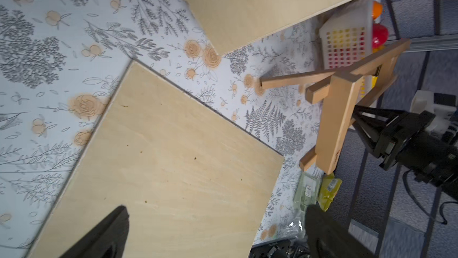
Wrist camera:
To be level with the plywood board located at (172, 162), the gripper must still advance 17.5 cm.
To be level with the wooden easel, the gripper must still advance 16.5 cm.
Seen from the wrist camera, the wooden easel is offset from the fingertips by 16.2 cm right.
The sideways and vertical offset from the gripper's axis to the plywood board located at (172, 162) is 7.3 cm left and 12.5 cm down.
